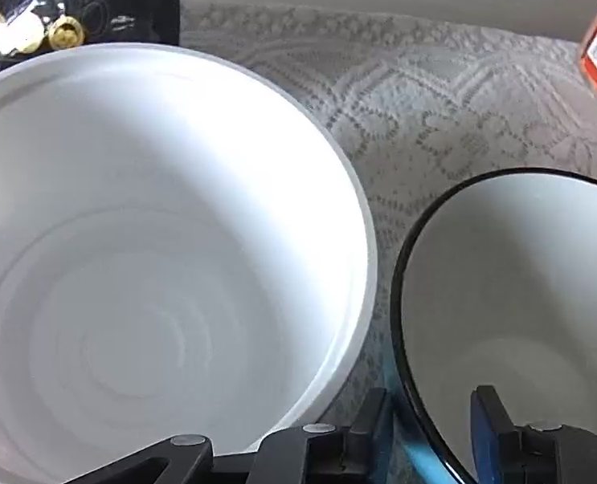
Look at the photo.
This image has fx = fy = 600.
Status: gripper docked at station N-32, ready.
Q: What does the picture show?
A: Two bowls sit side by side on a lace-patterned tablecloth, with black gripper jaws at the bottom edge.
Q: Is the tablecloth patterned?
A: Yes, the tablecloth has a lacy pattern.
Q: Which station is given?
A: Station N-32.
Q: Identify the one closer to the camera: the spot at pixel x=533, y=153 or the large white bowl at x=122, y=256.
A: the large white bowl at x=122, y=256
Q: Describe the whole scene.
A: A plain white bowl on the left and a dark-rimmed bowl with a blue outside on the right rest on a lacy cloth. Black gripper parts reach in from the bottom. A dark item with shiny gold pieces is at the top left, and part of a red-orange object shows at the top right.
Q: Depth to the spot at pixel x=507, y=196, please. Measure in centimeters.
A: 19.1 centimetres
